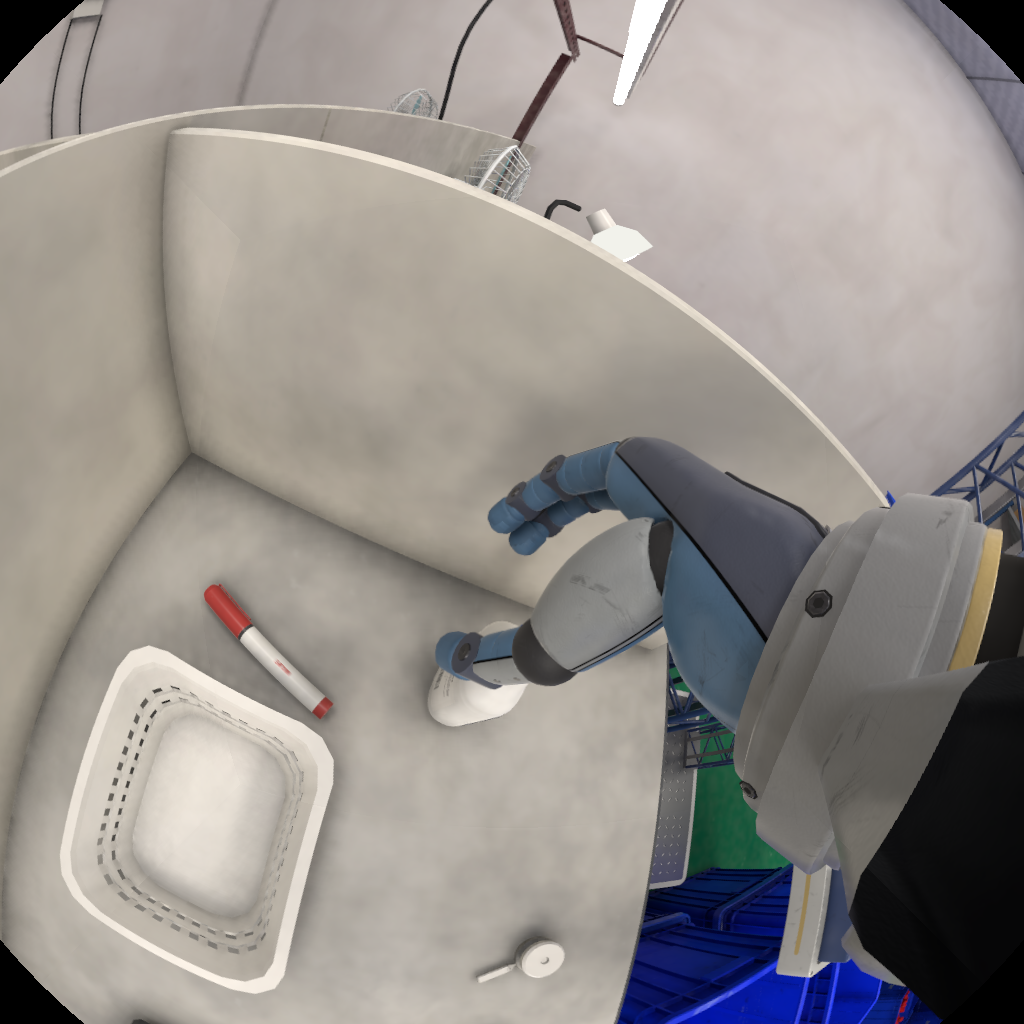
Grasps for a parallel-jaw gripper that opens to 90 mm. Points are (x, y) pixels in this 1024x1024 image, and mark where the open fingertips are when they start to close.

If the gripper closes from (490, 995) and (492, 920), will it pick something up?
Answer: No

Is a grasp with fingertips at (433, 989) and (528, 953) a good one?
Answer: No

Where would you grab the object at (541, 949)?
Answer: [[529, 919], [530, 987]]

